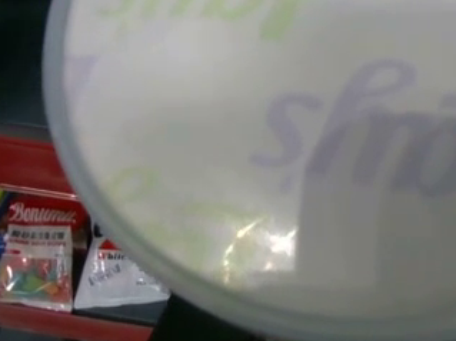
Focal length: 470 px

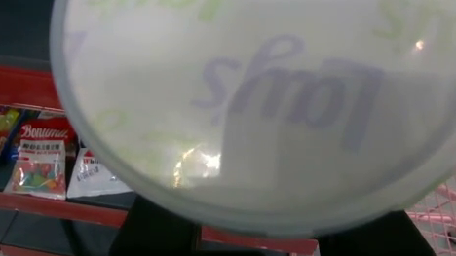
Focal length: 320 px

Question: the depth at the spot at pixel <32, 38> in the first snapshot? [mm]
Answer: 389

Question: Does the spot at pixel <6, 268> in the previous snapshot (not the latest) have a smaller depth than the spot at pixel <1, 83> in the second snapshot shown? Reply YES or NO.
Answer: NO

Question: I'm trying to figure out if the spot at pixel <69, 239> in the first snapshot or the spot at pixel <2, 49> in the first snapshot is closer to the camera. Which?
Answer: spot at pixel <2, 49> in the first snapshot

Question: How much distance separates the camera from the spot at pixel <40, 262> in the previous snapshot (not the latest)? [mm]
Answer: 731

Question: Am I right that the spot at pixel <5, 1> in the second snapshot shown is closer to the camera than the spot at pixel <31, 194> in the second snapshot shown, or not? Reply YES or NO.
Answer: YES

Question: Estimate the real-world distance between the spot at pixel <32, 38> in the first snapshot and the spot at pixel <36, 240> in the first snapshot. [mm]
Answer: 423

